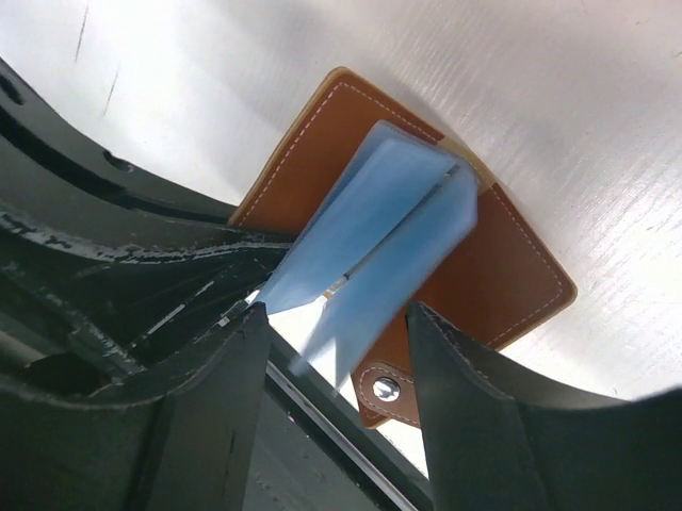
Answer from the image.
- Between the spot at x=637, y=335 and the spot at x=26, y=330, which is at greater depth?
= spot at x=637, y=335
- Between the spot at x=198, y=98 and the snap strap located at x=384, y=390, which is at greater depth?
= spot at x=198, y=98
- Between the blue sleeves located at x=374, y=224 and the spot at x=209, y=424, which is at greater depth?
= blue sleeves located at x=374, y=224
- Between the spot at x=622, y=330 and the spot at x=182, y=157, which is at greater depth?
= spot at x=182, y=157
